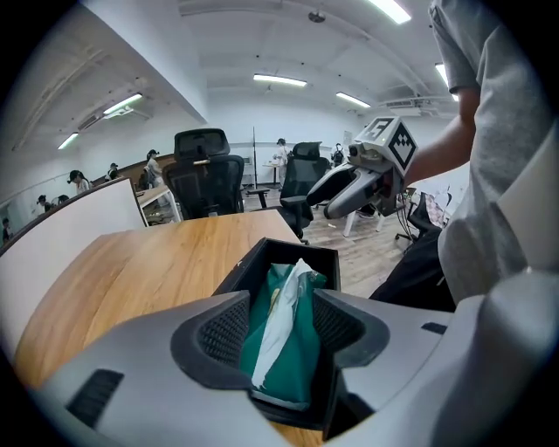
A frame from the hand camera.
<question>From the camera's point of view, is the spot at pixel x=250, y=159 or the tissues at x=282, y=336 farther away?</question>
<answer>The spot at pixel x=250, y=159</answer>
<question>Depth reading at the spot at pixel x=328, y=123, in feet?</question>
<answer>13 ft</answer>
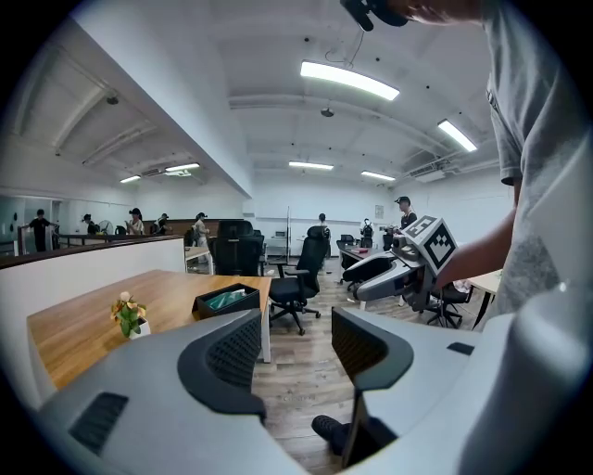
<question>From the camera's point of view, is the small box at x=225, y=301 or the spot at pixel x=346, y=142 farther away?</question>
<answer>The spot at pixel x=346, y=142</answer>
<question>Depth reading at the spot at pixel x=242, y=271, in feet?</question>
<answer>4 ft</answer>
